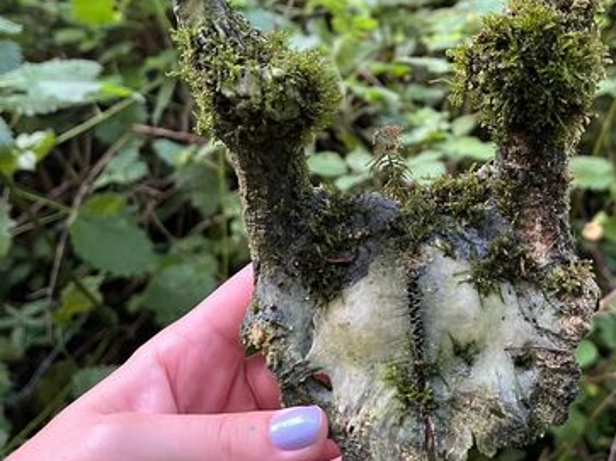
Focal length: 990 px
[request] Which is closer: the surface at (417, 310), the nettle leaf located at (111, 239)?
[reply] the surface at (417, 310)
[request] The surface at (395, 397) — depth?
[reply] 31.1 centimeters
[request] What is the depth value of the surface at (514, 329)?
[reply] 32.0 centimeters
